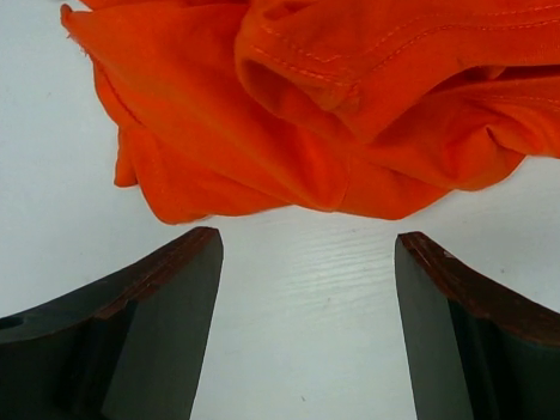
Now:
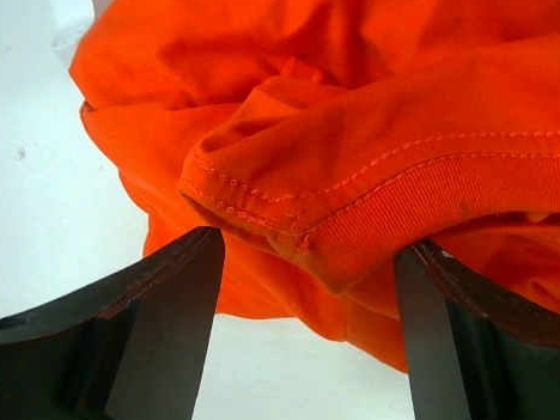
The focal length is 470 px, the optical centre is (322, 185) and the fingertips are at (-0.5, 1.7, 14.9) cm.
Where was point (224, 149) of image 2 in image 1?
[284, 18]
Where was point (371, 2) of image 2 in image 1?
out of view
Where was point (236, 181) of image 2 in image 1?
[295, 45]
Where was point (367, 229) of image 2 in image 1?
[396, 79]
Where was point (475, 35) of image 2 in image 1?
out of view
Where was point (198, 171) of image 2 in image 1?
[265, 37]
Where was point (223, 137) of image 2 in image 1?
[277, 10]
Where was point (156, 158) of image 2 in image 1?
[166, 54]
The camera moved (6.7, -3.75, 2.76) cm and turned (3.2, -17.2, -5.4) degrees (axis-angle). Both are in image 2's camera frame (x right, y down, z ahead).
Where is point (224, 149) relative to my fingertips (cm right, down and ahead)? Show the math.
Same point in image 1: (284, 18)
Lens distortion: small
Corrected for the turn = (284, 18) rotated by (-3.2, 17.2, 5.4) degrees = (441, 47)
Shift in x = 441 − 224 = 217 px
Pixels from centre = 441 − 322 = 119 px
Depth = (focal length × move right − pixels from centre × move ahead) / shift = (470 × 6.7 − 119 × 2.76) / 217 = (3149 − 328.44) / 217 = 2820.56 / 217 = 13.0 cm
Right of the camera = (x − centre x) × depth / focal length = (224 − 322) × 13.0 / 470 = -2.7 cm
Down from the camera = (y − centre y) × depth / focal length = (149 − 185) × 13.0 / 470 = -1.0 cm
Offset = (right, down, depth) − fingertips = (-2.7, -1.0, 13.0) − (-0.5, 1.7, 14.9) = (-2.2, -2.7, -1.9) cm
If I closed now, would that point be between the fingertips? no
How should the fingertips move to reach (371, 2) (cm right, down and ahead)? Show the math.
Same point in image 1: out of view, so can't triangulate
Estimated depth ≈ 17.1 cm
Right of the camera = (x − centre x) × depth / focal length = (371 − 322) × 17.1 / 470 = 1.8 cm
Down from the camera = (y − centre y) × depth / focal length = (2 − 185) × 17.1 / 470 = -6.7 cm
Offset = (right, down, depth) − fingertips = (1.8, -6.7, 17.1) − (-0.5, 1.7, 14.9) = (2.3, -8.4, 2.2) cm
If I closed now, would that point be between the fingertips? no
